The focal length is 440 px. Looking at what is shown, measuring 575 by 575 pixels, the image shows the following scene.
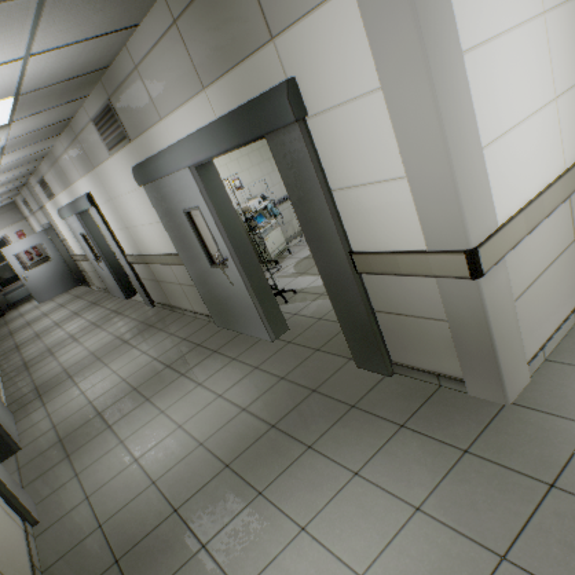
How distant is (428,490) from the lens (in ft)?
8.32

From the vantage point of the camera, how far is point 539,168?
294 cm

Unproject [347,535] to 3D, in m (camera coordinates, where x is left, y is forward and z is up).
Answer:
(-0.35, 2.46, -1.45)

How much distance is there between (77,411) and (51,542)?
2312 mm

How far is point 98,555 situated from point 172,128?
3.77 m

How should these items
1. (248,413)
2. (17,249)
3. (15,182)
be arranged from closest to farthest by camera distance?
(248,413)
(15,182)
(17,249)

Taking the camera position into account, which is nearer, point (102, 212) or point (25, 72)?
point (25, 72)

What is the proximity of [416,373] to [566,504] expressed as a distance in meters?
1.42

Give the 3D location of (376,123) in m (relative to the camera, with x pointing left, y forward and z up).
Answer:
(-0.50, 2.61, 0.93)

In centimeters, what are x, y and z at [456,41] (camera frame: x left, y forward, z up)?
(-84, 231, 121)

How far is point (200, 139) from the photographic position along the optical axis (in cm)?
391

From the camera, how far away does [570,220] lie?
10.6 ft

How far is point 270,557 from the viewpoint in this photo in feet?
8.25

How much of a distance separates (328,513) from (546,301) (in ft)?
6.89

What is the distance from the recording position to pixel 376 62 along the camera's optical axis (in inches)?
94.0

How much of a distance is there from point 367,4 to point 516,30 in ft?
3.28

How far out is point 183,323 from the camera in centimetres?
699

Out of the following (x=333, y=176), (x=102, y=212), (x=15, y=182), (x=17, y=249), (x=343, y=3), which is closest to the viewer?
(x=343, y=3)

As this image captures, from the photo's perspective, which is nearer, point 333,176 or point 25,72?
point 333,176

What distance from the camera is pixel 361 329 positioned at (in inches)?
143

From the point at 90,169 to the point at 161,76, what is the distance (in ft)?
12.1

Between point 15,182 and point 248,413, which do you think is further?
point 15,182

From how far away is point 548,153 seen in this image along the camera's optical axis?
2981 millimetres
